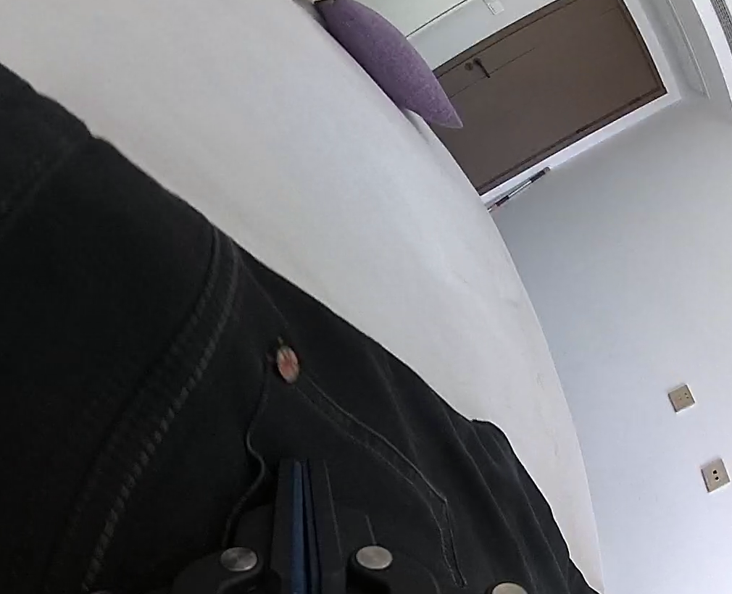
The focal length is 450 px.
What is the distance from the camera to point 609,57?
2.43m

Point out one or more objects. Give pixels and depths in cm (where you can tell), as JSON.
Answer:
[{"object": "brown door", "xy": [550, 77], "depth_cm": 257.5}, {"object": "purple pillow", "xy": [391, 62], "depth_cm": 94.0}, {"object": "copper rivet", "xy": [286, 364]}]

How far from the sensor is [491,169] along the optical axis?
9.843 feet

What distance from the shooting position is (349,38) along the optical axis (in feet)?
2.96

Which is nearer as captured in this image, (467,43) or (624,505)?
(624,505)

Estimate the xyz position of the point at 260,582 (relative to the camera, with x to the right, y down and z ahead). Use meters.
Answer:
(-0.017, 0.050, 0.066)

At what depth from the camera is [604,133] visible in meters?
2.73

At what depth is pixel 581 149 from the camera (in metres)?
2.83

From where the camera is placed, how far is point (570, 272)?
2.30m

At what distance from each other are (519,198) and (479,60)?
96.9cm

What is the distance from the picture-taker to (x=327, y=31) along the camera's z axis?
2.999 ft

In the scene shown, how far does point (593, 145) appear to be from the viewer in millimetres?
2792

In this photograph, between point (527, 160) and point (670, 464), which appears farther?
point (527, 160)

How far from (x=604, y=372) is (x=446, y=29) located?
2.13 m

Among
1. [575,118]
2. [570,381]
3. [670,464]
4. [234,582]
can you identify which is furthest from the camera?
[575,118]

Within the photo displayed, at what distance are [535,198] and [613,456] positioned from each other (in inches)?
71.74

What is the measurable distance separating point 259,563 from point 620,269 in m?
2.44

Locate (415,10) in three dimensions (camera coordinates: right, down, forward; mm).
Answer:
(332, -1556, 2071)
